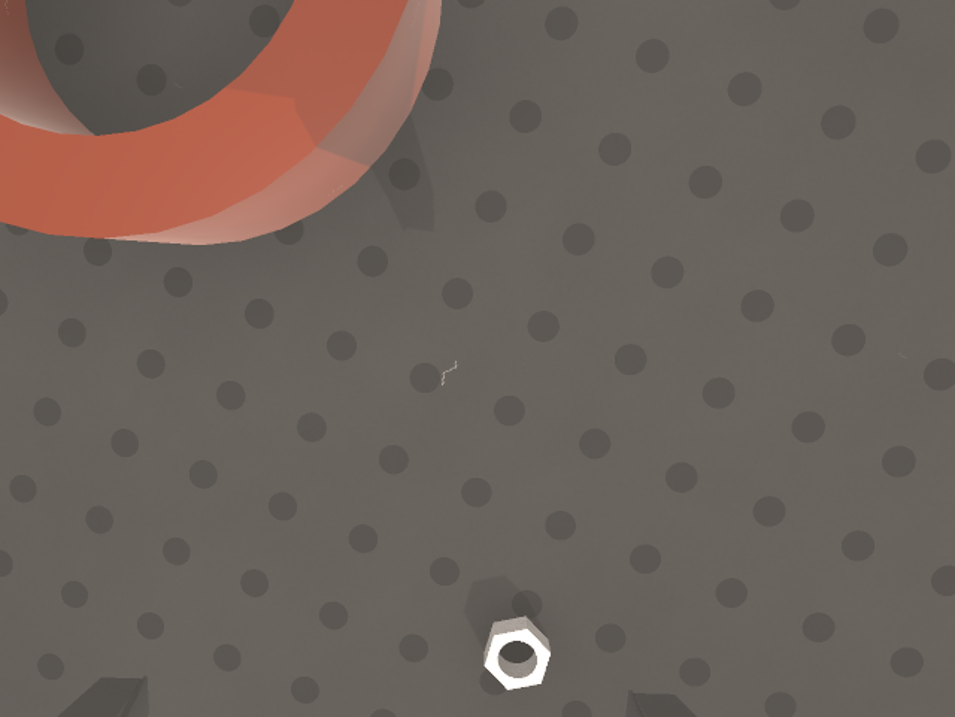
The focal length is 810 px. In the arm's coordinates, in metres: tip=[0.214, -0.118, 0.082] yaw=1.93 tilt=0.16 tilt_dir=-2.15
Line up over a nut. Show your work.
Nut: at (523, 669)
Going straight down, the gripper lands at: (415, 563)
Error right in the picture ≈ 0.025 m
Error up in the picture ≈ -0.022 m
Picture right, in the arm's axes = (cos(yaw), sin(yaw)) = (cos(1.93), sin(1.93)) = (-0.352, 0.936)
Picture up, in the arm's axes = (-sin(yaw), cos(yaw)) = (-0.936, -0.352)
Move = error right · picture right + error up · picture up = 0.025 · (-0.352, 0.936) + (-0.022) · (-0.936, -0.352) = (0.012, 0.031) m
Target = tip + move = (0.214, -0.118) + (0.012, 0.031) = (0.226, -0.087) m
Length of the move = √(0.012² + 0.031²) = 0.033 m
Lined up before moving (within 0.02 m)? 0.033 ≥ 0.02, so no
